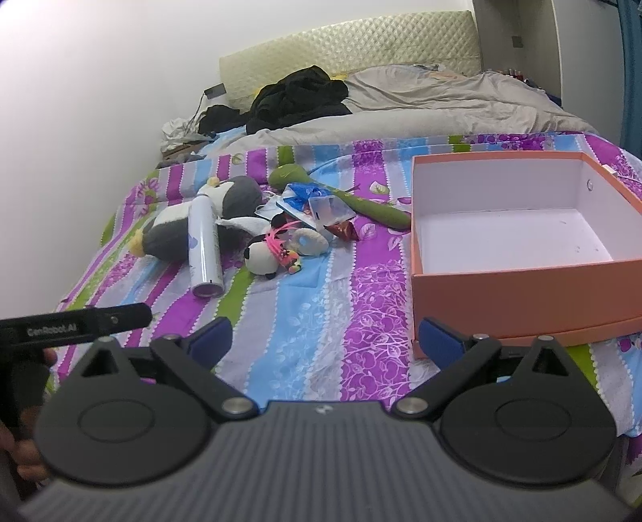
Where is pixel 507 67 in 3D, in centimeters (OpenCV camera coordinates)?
(128.3, -127.8, 153.1)

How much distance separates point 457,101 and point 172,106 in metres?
1.947

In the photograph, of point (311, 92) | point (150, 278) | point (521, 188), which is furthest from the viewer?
point (311, 92)

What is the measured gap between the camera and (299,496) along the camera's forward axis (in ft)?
0.110

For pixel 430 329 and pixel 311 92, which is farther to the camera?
pixel 311 92

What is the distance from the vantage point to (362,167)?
718mm

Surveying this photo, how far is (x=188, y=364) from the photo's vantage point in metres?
0.069

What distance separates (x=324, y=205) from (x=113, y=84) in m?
1.714

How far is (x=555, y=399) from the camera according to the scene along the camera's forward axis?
0.046m

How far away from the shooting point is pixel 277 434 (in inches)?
1.87

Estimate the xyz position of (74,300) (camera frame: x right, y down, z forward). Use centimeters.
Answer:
(-66.9, 14.0, 56.9)

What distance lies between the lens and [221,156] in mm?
861

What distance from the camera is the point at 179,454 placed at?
3.8 centimetres

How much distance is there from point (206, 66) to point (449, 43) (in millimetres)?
1716

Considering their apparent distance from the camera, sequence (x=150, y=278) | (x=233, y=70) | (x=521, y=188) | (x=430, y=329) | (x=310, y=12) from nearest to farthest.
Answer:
(x=430, y=329) → (x=521, y=188) → (x=150, y=278) → (x=310, y=12) → (x=233, y=70)

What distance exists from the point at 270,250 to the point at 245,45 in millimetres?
1945

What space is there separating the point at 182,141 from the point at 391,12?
5.350 ft

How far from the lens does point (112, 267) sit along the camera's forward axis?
645mm

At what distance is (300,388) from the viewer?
0.298m

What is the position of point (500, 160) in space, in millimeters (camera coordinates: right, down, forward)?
(290, -145, 420)

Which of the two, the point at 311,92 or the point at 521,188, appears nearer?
the point at 521,188

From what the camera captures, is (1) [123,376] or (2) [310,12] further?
(2) [310,12]

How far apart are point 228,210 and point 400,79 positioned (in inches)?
35.55
